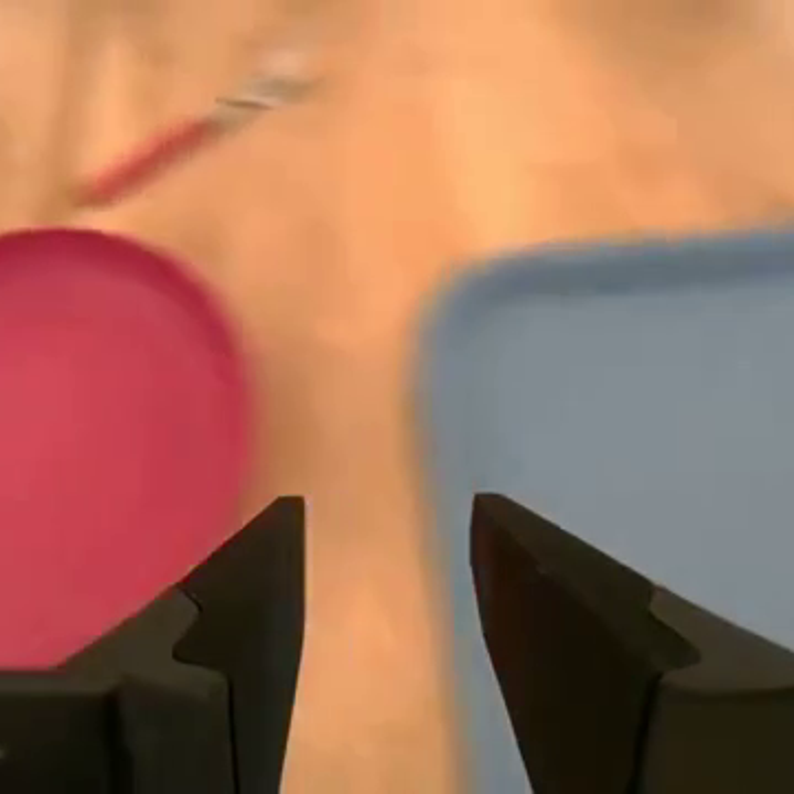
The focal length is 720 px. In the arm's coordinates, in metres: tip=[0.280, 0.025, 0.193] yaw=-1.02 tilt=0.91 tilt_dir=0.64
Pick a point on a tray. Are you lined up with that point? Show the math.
Tray: at (733, 398)
Going straight down, the gripper lands at: (400, 717)
Offset right in the picture ≈ 0.163 m
Offset up in the picture ≈ 0.136 m
Picture right, in the arm's axes = (cos(yaw), sin(yaw)) = (cos(-1.02), sin(-1.02)) = (0.523, -0.852)
Picture up, in the arm's axes = (-sin(yaw), cos(yaw)) = (0.852, 0.523)
Move = offset right * picture right + offset up * picture up = 0.163 * (0.523, -0.852) + 0.136 * (0.852, 0.523) = (0.201, -0.068) m
New position = tip + move = (0.280, 0.025) + (0.201, -0.068) = (0.481, -0.043) m
Distance to move = sqrt(0.201^2 + (-0.068)^2) = 0.212 m
Lined up (within 0.02 m)? 0.212 >= 0.02, so no
